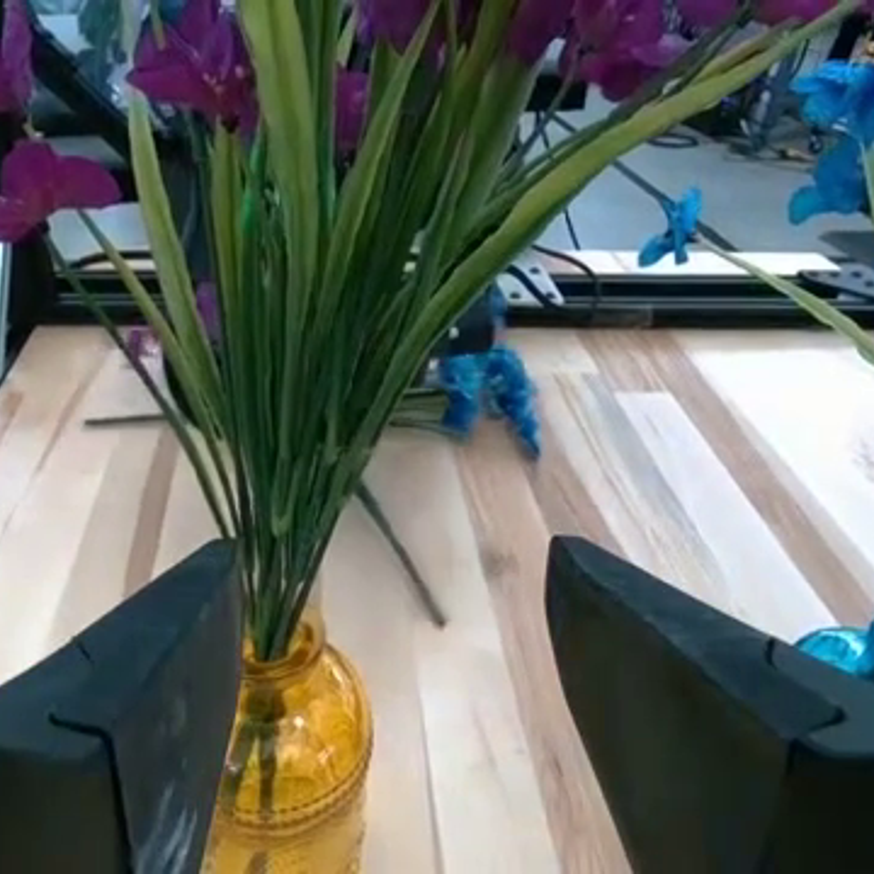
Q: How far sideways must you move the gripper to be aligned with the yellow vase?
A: Left: 2cm
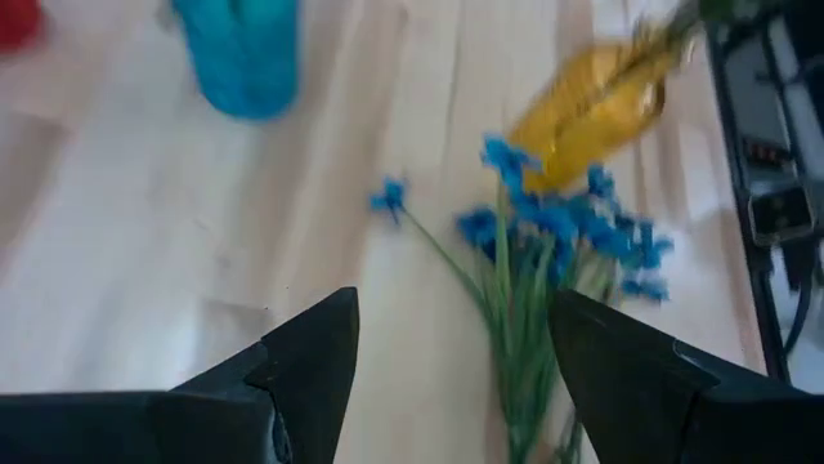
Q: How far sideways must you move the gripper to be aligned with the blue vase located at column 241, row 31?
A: Left: 10cm
